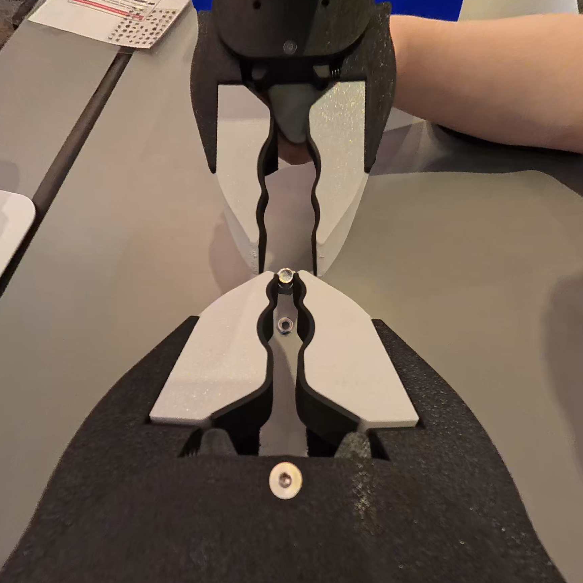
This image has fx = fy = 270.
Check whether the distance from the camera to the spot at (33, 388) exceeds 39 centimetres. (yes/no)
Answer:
no
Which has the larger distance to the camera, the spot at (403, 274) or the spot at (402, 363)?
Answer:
spot at (403, 274)
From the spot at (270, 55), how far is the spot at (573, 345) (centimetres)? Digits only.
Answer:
32.8
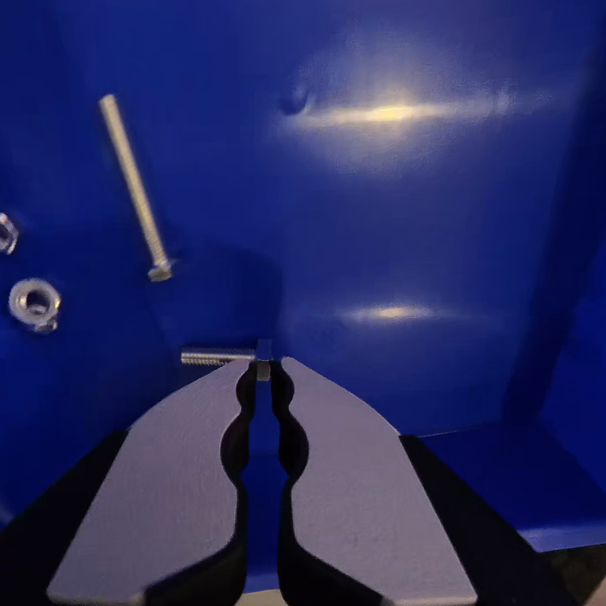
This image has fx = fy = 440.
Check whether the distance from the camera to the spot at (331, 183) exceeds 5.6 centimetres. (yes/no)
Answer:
yes
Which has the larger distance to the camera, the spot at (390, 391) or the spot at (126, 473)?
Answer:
spot at (390, 391)
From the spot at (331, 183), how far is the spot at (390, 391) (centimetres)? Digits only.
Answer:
8.0
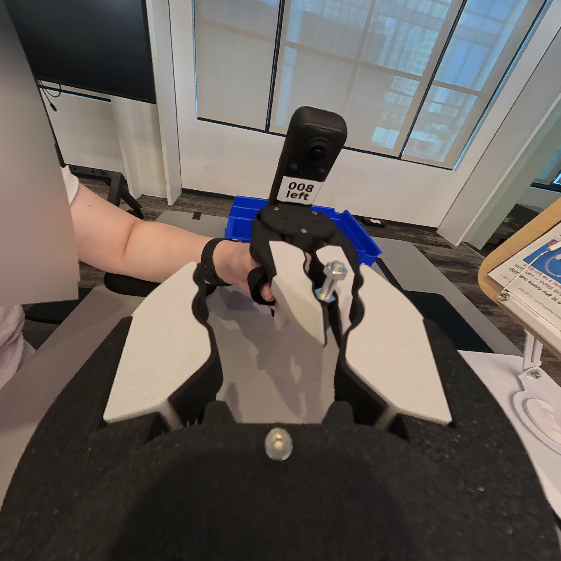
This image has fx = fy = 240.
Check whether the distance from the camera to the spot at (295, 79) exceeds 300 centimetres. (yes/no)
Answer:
no
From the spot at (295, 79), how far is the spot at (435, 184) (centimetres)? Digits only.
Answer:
198.7
